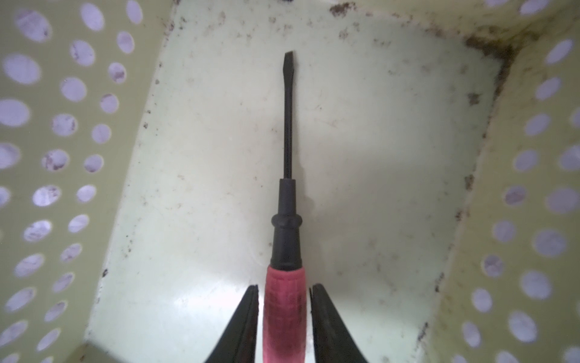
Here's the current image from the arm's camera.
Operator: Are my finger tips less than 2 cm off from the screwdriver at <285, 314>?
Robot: Yes
